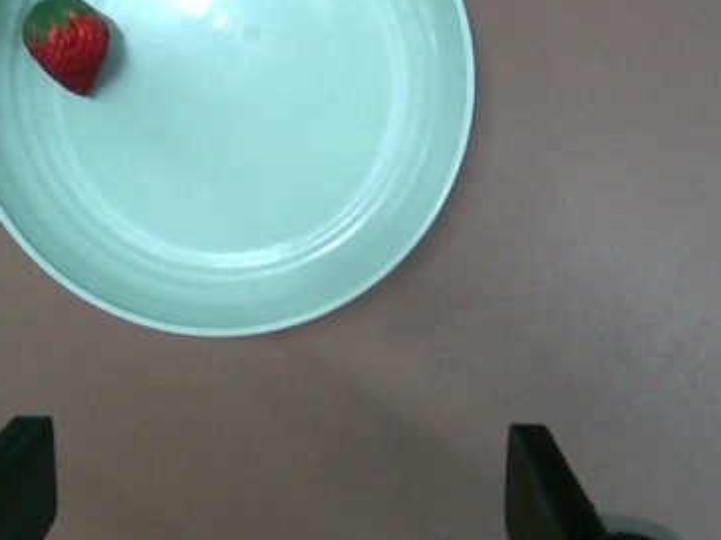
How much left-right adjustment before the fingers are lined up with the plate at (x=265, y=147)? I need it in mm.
Left 17 mm.
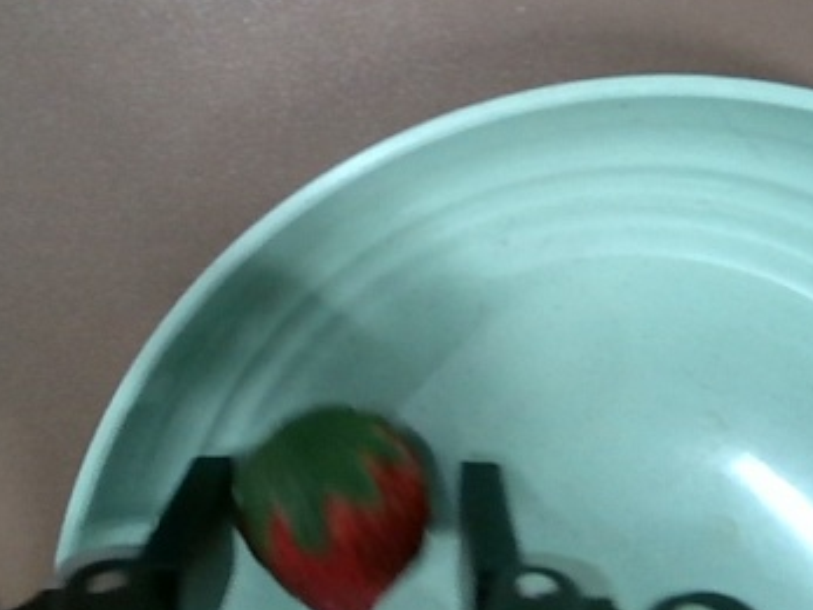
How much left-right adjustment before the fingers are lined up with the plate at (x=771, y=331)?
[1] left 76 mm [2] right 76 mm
2
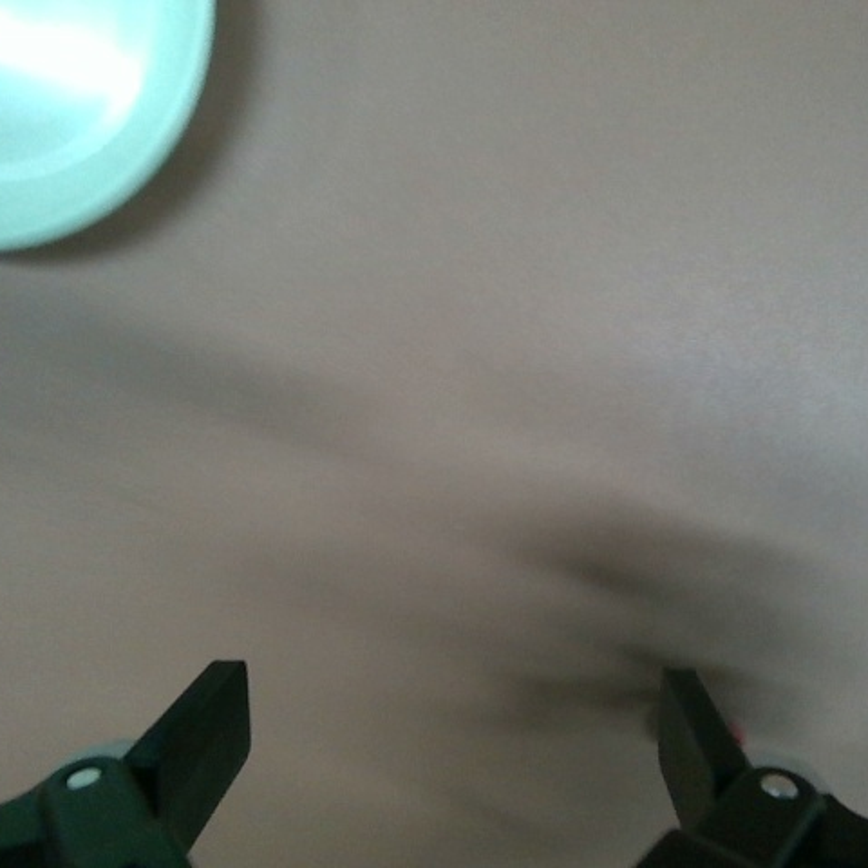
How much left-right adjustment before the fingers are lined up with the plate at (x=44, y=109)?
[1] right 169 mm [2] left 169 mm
2
